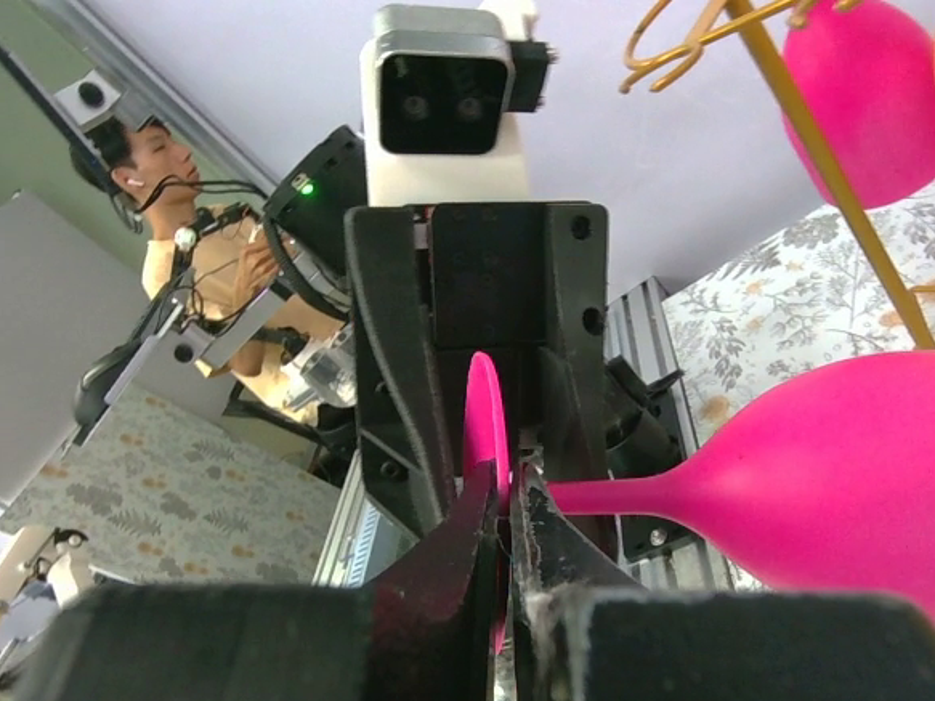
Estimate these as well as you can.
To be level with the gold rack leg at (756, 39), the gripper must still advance 21.4 cm.
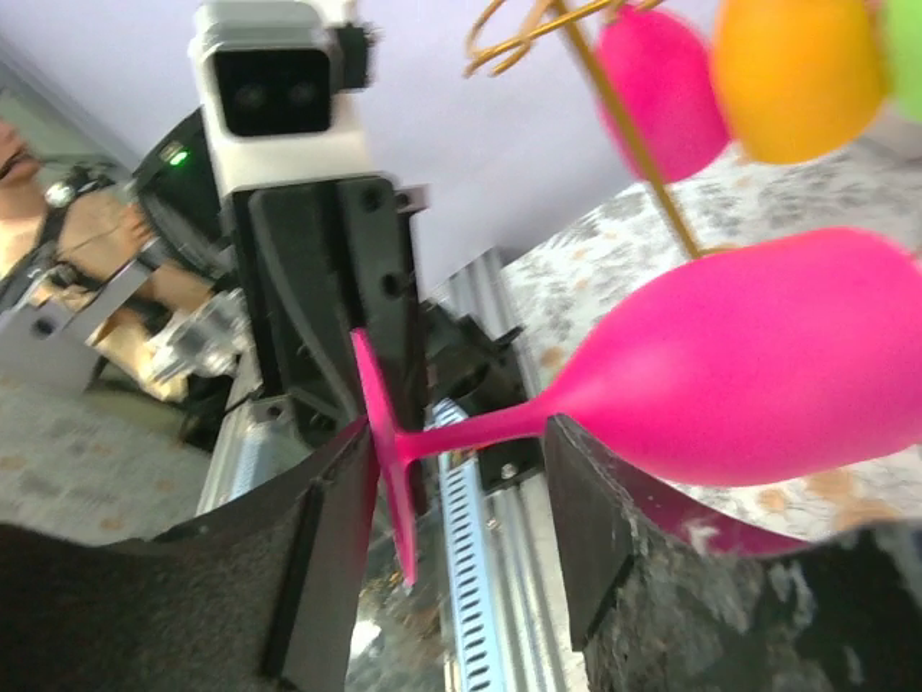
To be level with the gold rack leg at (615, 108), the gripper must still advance 23.4 cm.
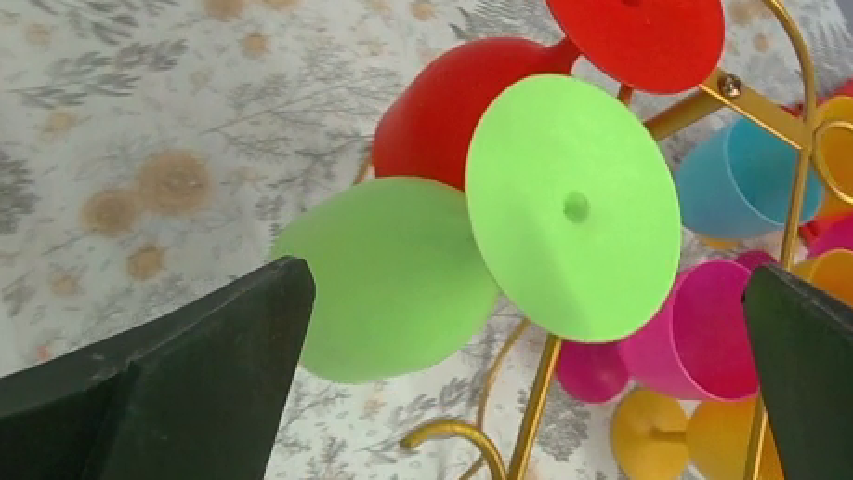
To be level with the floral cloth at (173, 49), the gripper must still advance 31.3 cm.
